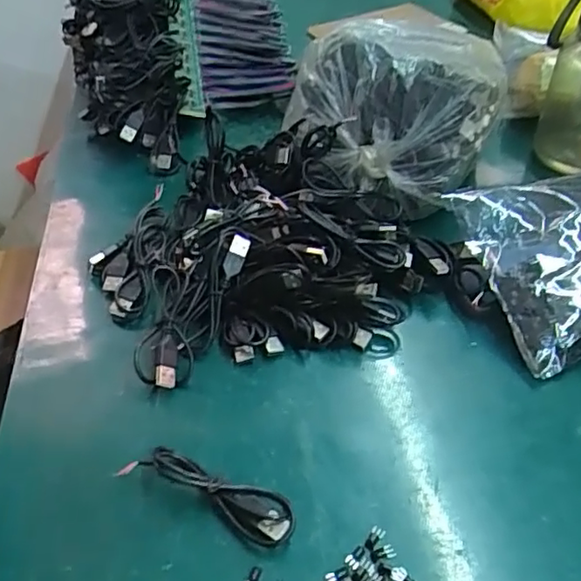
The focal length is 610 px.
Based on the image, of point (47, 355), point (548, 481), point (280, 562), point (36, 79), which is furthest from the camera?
point (36, 79)

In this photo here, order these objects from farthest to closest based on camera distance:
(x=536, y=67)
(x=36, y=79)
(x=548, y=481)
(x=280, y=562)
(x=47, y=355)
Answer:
(x=36, y=79) > (x=536, y=67) > (x=47, y=355) > (x=548, y=481) > (x=280, y=562)

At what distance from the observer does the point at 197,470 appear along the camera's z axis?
0.339m

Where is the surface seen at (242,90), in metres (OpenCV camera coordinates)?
(-0.050, -0.205, 0.624)

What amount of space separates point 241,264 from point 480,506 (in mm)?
214

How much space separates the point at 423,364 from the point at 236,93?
0.360 meters

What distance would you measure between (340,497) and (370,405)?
6.6 centimetres

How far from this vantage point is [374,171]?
46.2 cm

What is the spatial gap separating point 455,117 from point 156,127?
28.1cm

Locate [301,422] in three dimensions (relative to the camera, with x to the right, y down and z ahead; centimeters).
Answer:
(0.7, 8.0, 37.1)

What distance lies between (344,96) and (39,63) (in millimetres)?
931

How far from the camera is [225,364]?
0.400 meters

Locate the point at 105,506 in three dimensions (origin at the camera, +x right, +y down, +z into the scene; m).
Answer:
(-0.098, 0.115, 0.325)

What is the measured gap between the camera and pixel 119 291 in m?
0.434

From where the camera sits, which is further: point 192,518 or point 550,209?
point 550,209

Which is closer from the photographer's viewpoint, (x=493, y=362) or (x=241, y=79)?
(x=493, y=362)

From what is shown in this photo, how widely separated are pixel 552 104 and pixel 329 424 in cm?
38.4

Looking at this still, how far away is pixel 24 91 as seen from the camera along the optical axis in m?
1.263

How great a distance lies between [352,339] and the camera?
1.345 ft

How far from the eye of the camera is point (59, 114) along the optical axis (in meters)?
1.293

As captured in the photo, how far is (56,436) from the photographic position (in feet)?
1.178

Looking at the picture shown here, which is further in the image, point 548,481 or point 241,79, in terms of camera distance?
point 241,79

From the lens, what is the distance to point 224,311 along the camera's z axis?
417 millimetres
